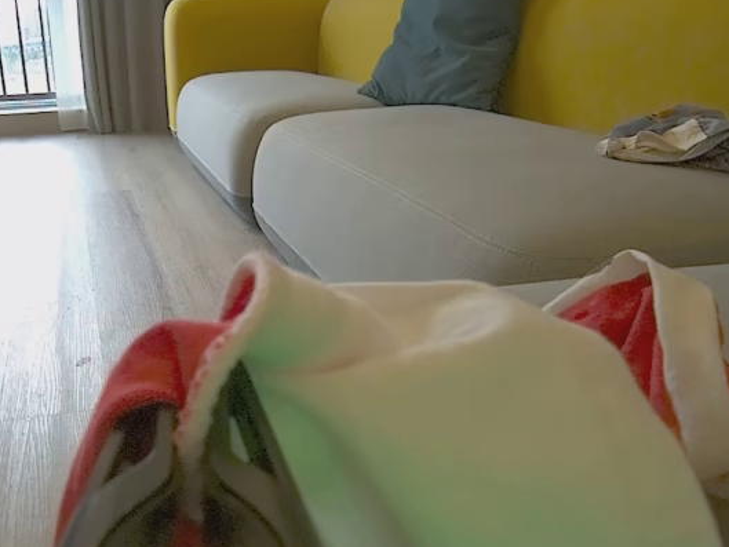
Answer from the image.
how much deeper in the frame is the surface at 549,18 than the surface at 4,334
Answer in a sentence.
Answer:
My estimate is 1.1 ft.
what depth is the surface at 534,31 at
Tell me briefly.
Answer:
Close to 5.3 ft.
Which object lies further away from the lens, the surface at 189,32 or the surface at 189,269? Answer in a sentence.
Answer:
The surface at 189,32 is the more distant one.
